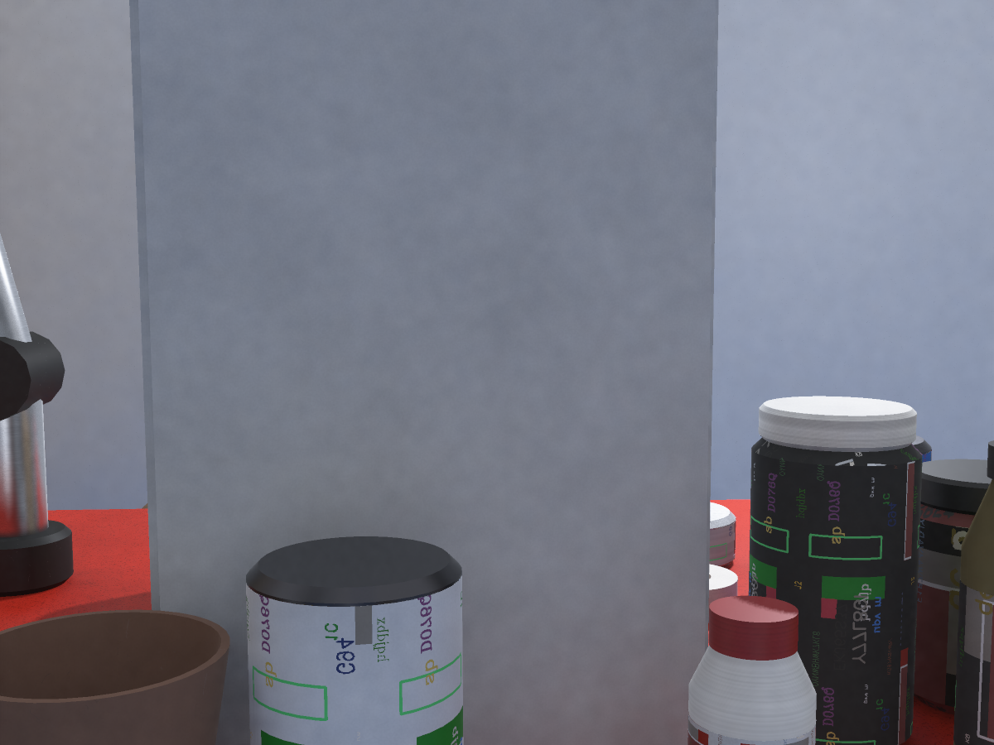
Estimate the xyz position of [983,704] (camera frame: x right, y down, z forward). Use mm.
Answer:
(190, 130, 463)

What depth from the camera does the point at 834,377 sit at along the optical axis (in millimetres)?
3793

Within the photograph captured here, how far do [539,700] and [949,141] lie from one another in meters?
3.538

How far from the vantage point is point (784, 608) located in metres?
0.406

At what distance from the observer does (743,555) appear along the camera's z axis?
2.719ft

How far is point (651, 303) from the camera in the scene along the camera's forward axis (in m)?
0.485

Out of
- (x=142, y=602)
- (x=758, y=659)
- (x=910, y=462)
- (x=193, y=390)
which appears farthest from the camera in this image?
(x=142, y=602)

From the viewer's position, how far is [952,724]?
0.538m

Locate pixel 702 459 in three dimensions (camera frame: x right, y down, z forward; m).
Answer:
(0.086, 0.036, 0.498)

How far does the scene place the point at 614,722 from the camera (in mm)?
500

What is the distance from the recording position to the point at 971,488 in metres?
0.533

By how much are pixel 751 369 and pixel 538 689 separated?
3462mm

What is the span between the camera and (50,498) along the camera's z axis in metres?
4.518

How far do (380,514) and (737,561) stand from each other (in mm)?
415

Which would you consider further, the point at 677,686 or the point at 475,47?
the point at 677,686

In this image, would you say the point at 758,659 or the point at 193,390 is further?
the point at 193,390

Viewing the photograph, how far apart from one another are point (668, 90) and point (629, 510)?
0.565 feet
